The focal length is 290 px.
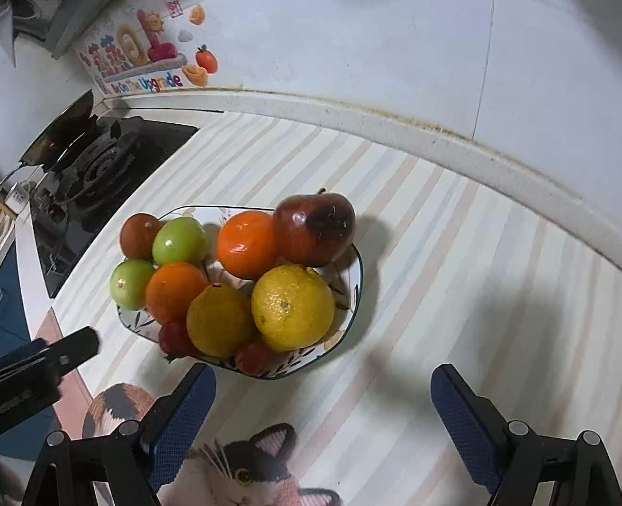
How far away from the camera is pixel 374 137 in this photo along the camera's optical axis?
0.363 metres

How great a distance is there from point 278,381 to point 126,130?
61.8 cm

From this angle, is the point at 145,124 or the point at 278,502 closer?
the point at 278,502

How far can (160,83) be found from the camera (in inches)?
22.25

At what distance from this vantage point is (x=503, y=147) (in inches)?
10.23

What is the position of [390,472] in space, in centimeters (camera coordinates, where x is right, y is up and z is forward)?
(6.0, -16.6, 17.3)

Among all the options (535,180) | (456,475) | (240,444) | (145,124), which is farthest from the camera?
(145,124)

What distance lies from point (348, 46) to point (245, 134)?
0.732 ft

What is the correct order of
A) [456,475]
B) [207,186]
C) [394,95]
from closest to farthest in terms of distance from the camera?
[456,475] → [394,95] → [207,186]

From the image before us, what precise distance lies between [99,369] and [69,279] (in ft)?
0.660

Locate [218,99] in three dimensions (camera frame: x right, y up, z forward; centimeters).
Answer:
(-17.6, 29.7, 48.6)

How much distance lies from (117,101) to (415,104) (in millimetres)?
996

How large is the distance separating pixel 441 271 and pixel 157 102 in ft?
2.511

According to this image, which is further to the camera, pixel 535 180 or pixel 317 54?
pixel 317 54

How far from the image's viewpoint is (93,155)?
1.719 ft

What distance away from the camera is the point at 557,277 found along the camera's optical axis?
22.5 centimetres

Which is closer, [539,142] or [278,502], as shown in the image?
[278,502]

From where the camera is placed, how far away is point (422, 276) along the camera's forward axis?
0.842ft

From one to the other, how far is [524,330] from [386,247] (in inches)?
6.20

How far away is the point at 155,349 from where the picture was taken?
10.55 inches

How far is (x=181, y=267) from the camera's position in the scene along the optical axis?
0.822 ft

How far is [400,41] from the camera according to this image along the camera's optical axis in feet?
0.783

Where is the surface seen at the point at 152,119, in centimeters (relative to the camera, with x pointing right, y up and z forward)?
(-39.4, 34.4, 60.0)
